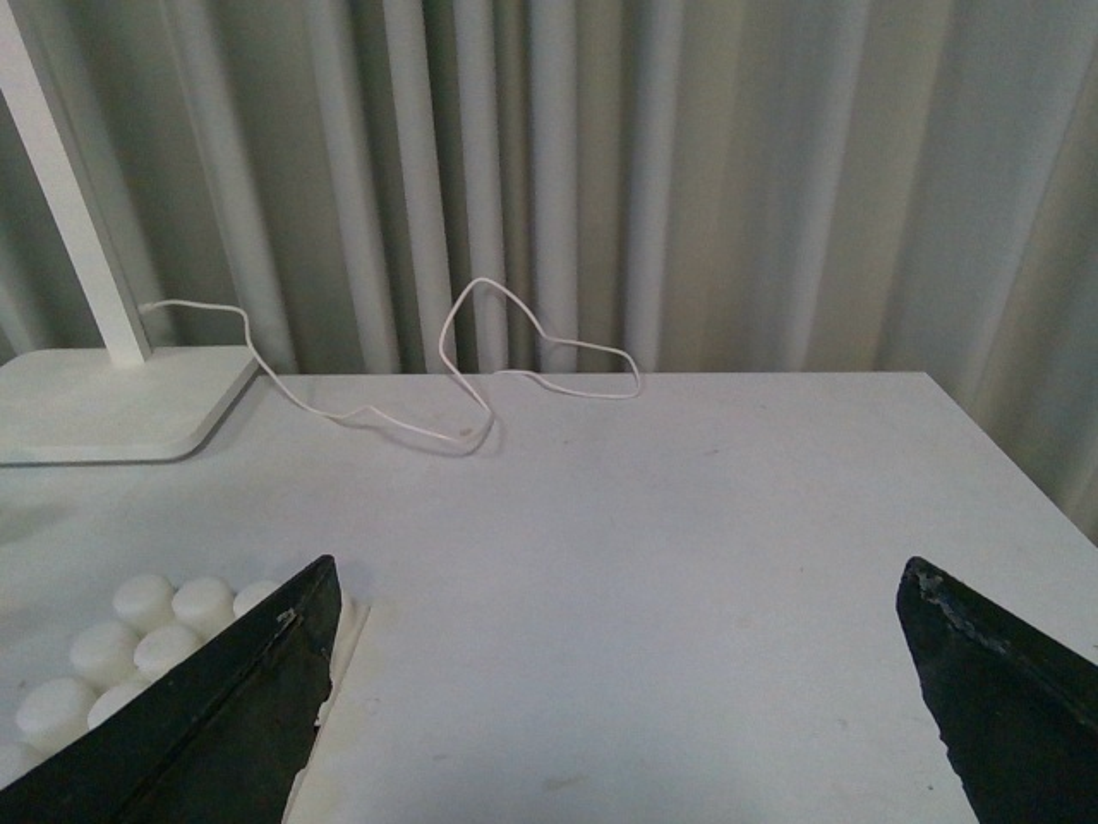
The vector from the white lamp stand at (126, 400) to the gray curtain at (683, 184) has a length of 45.9cm.
